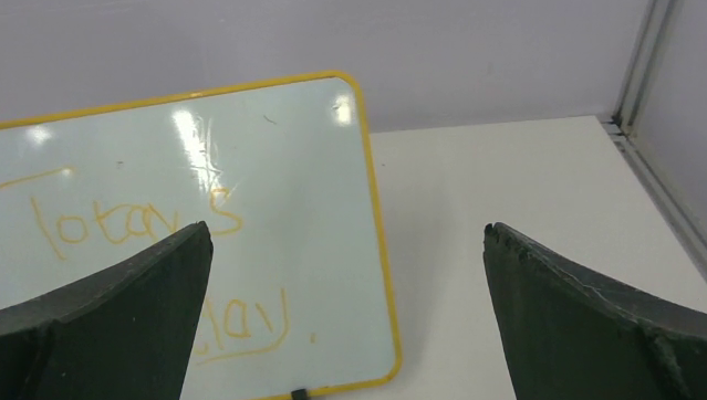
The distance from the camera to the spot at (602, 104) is 733 millimetres.
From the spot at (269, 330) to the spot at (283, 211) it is 104 millimetres.
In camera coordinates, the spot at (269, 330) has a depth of 416 millimetres.
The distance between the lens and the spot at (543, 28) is 648 millimetres.
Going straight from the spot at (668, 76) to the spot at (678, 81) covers 22 millimetres.
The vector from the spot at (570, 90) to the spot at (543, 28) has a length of 118 millimetres.
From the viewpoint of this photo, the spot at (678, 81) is 616 millimetres away.
